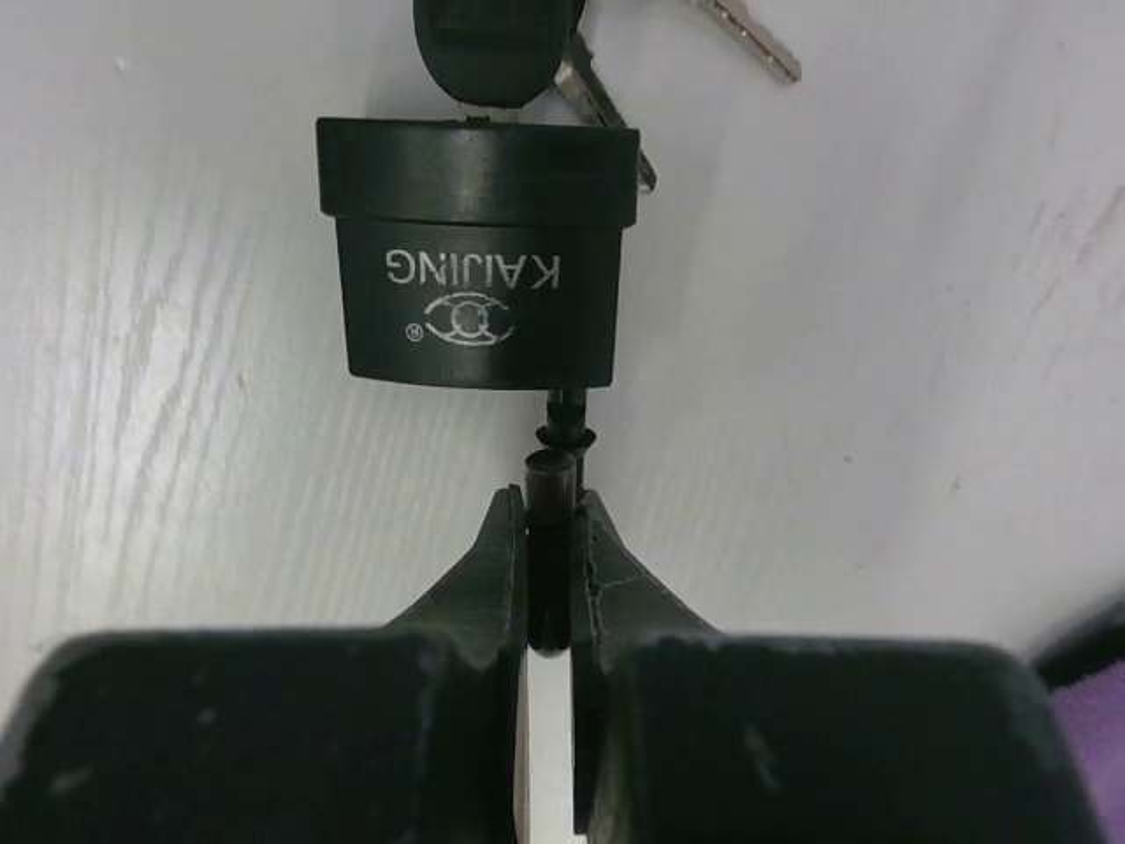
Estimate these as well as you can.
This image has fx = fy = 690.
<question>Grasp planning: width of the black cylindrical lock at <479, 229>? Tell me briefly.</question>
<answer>Just about 4.8 centimetres.</answer>
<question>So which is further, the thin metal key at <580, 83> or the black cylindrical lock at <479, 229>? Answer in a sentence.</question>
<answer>The thin metal key is the farther one.</answer>
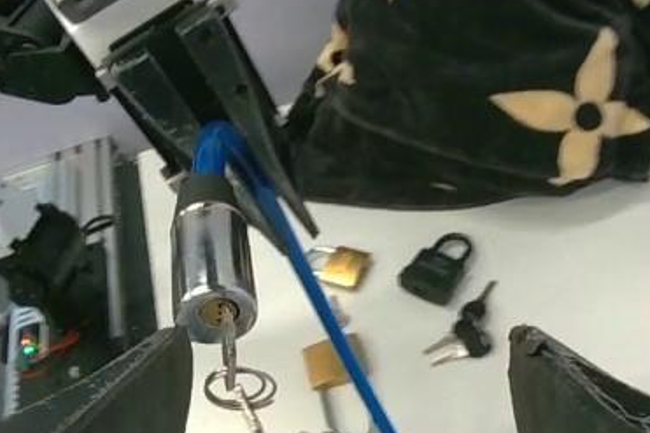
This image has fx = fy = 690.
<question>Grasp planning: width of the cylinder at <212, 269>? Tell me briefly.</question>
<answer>Just about 2.3 centimetres.</answer>
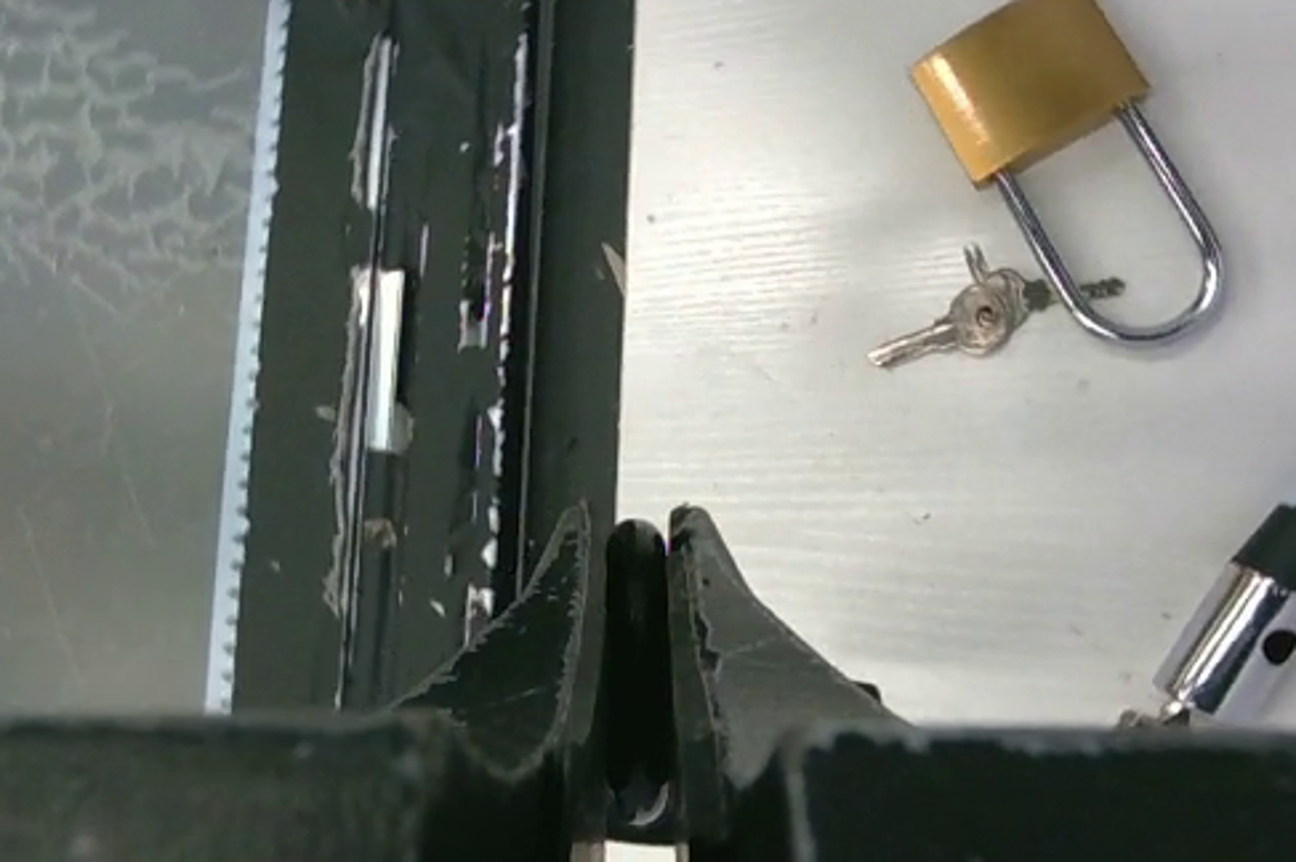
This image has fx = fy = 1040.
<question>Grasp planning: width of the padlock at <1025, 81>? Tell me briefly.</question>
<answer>Just about 4.7 centimetres.</answer>
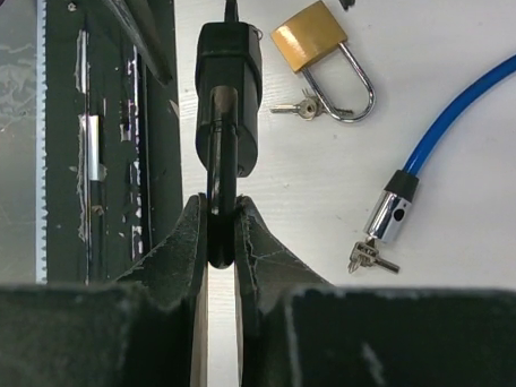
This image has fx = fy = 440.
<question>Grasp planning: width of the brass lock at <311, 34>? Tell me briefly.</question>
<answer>Just about 4.7 centimetres.</answer>
